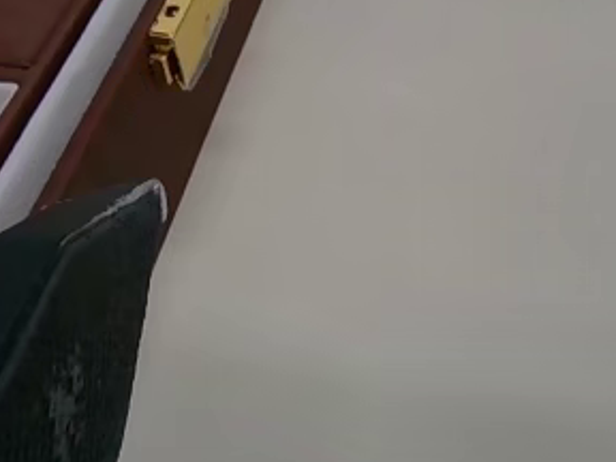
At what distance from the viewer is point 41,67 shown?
0.510ft

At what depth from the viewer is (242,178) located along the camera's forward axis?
21.1 cm

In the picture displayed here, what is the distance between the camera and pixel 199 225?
0.668 ft

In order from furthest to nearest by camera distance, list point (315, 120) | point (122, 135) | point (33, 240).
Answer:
point (315, 120) → point (122, 135) → point (33, 240)

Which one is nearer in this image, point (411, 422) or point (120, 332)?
point (120, 332)

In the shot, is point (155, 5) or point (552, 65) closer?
point (155, 5)

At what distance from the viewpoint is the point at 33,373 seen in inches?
2.69

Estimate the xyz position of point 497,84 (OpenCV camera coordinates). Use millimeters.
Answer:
(51, -40, 223)

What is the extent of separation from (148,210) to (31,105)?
0.07 meters

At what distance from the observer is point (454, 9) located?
24.3cm

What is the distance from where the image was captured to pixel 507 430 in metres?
0.17

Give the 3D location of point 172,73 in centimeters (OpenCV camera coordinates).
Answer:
(-2.9, -3.4, 18.1)

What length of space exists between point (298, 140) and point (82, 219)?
0.14 meters

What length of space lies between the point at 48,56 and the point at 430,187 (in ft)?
0.31

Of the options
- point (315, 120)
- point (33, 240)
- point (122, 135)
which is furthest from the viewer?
point (315, 120)

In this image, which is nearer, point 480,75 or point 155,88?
point 155,88

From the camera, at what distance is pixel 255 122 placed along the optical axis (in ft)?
0.73

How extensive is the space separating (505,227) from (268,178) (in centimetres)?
5.9

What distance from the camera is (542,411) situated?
0.17 meters

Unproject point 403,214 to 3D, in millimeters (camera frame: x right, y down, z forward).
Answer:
(23, -4, 201)

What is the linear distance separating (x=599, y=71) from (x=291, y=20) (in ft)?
0.29

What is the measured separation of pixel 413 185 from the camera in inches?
8.09

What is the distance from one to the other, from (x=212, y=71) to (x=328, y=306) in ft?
0.23
